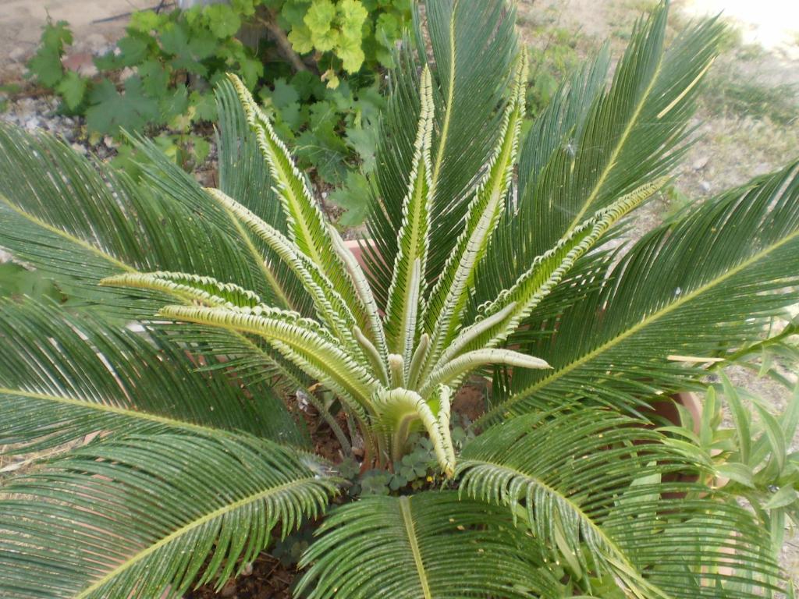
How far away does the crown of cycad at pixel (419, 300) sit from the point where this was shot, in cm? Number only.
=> 98.1
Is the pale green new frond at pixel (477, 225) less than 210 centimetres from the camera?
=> yep
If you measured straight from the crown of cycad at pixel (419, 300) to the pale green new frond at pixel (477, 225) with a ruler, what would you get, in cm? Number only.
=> 11.8
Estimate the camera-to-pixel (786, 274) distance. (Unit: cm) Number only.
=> 86.1
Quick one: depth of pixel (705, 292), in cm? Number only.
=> 90.6
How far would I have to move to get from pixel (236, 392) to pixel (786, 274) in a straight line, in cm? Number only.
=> 53.1
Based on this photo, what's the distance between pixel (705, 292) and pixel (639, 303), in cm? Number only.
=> 6.5
